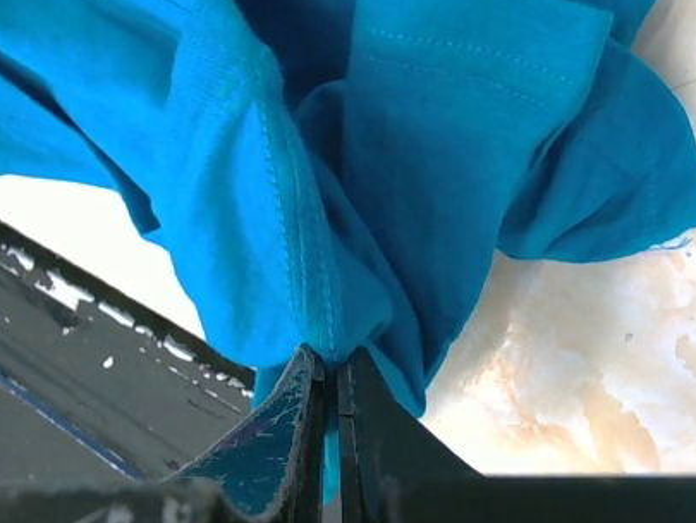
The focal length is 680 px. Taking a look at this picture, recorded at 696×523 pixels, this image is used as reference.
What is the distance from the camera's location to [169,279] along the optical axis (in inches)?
10.28

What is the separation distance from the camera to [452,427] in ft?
0.703

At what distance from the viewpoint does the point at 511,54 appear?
5.93 inches

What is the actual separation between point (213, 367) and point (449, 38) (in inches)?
6.13

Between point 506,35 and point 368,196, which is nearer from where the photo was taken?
point 506,35

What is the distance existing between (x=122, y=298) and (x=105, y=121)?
0.081 metres

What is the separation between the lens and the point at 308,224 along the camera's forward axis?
0.500ft

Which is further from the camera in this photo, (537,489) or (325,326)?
(325,326)

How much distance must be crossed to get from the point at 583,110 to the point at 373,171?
0.173ft

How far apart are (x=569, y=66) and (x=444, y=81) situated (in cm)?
2.8

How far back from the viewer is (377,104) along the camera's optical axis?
16.6 cm

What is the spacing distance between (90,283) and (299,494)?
0.233 meters

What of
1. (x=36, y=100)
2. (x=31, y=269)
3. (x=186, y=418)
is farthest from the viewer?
(x=31, y=269)

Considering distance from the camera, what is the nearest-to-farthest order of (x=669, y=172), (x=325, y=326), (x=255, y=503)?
1. (x=255, y=503)
2. (x=325, y=326)
3. (x=669, y=172)

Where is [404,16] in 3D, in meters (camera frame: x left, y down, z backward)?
(-0.013, -0.056, -0.154)

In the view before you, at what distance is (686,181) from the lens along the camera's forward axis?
0.535 ft

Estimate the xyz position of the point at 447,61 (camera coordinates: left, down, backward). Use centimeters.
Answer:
(-2.3, -4.6, -15.6)

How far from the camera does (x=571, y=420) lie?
0.196m

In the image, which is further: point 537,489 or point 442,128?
point 442,128

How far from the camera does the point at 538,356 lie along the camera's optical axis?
19.8 cm

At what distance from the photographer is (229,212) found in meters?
0.174

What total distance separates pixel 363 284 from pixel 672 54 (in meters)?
0.099

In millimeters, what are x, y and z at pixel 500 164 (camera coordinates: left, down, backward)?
(-37, -23, -162)
